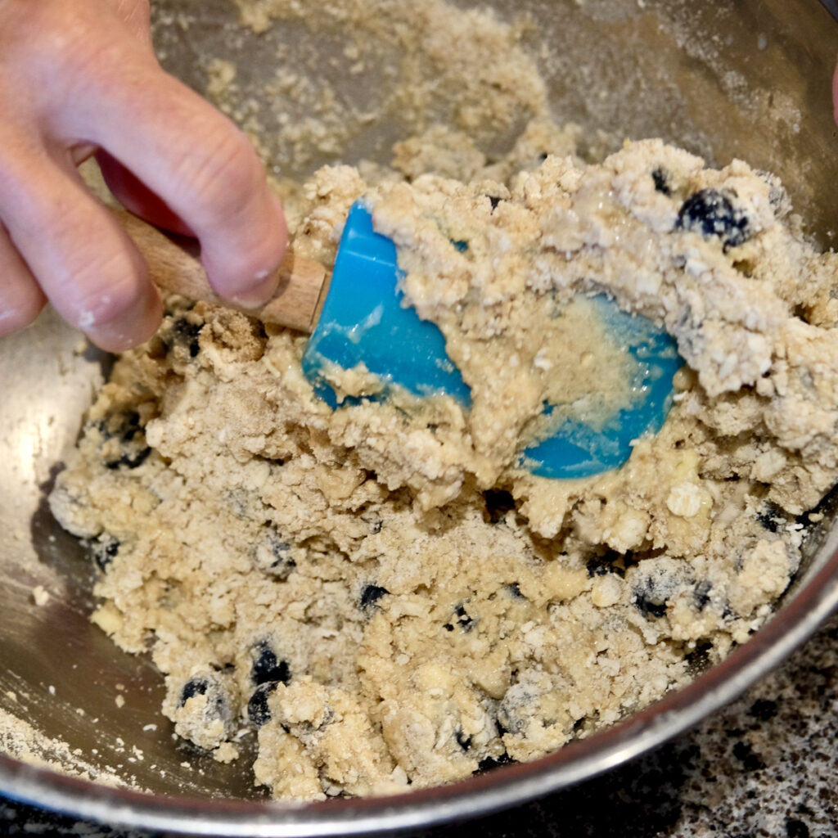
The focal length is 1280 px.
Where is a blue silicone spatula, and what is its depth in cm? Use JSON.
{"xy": [417, 344], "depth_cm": 30.6}
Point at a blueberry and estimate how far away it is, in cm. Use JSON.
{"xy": [714, 218], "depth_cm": 28.7}
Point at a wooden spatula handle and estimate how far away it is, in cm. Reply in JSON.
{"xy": [197, 286], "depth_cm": 29.0}
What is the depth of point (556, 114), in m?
0.396
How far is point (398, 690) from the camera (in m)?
0.318
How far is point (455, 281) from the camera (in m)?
0.296
